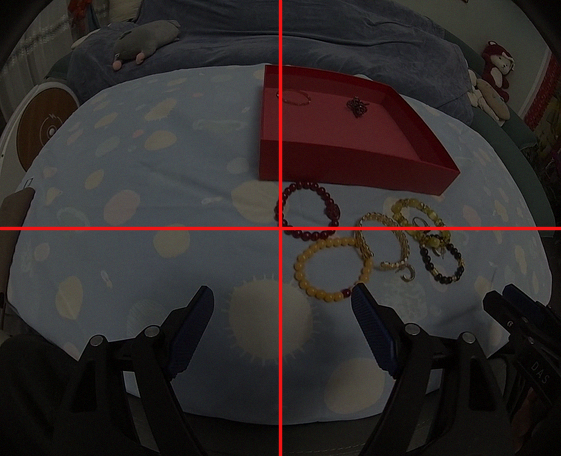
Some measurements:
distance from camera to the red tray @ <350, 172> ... 20 centimetres
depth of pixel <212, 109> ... 28 centimetres
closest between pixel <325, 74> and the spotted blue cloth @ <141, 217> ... the spotted blue cloth @ <141, 217>
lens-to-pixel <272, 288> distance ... 16 centimetres
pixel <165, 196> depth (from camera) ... 19 centimetres
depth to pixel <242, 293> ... 15 centimetres
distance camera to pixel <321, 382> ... 12 centimetres
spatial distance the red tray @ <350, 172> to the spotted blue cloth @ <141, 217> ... 21 centimetres
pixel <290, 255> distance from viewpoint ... 17 centimetres
